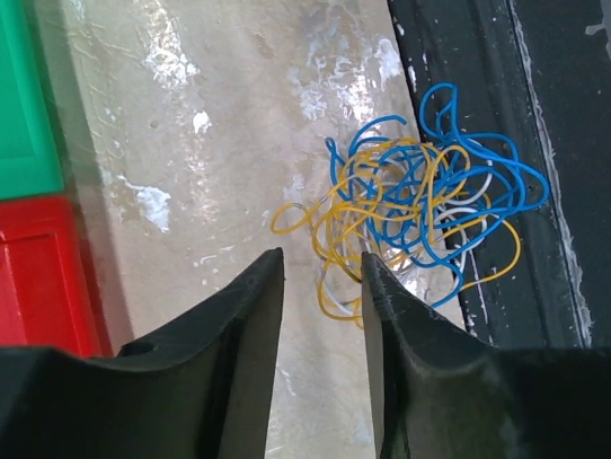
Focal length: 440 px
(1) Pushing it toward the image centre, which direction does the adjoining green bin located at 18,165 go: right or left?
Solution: Right.
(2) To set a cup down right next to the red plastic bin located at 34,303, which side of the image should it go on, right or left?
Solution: Left.
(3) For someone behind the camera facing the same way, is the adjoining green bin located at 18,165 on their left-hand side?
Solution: Yes.
